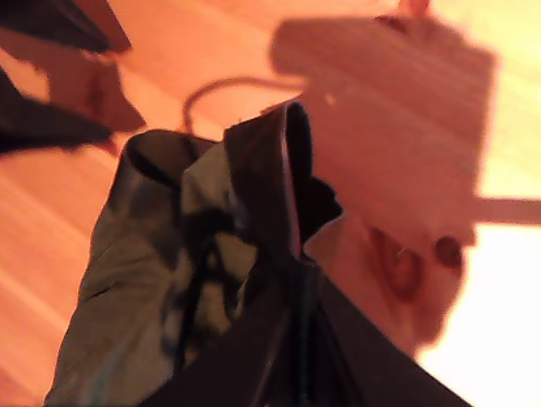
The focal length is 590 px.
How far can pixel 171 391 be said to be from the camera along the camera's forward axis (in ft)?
0.276

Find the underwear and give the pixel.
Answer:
(154, 268)

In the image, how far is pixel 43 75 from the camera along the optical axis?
35.8 cm

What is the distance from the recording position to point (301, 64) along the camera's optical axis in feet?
1.042

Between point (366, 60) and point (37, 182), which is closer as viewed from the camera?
point (366, 60)

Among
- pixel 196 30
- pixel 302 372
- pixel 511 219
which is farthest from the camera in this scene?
pixel 196 30

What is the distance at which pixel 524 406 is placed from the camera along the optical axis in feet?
0.947

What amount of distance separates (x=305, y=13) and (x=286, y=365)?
0.245 m

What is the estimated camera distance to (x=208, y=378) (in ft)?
0.288

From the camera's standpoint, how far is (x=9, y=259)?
364 mm

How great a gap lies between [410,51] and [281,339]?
0.235 metres

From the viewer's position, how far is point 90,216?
34.9 centimetres

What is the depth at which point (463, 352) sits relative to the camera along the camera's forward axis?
0.972 feet

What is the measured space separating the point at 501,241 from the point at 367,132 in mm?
85

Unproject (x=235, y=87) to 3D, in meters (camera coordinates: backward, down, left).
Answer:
(-0.327, -0.065, 0.019)

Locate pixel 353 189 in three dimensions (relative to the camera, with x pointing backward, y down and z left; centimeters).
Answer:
(-31.0, -0.8, -4.4)

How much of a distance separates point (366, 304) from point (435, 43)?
139 millimetres

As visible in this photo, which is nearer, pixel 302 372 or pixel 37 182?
pixel 302 372
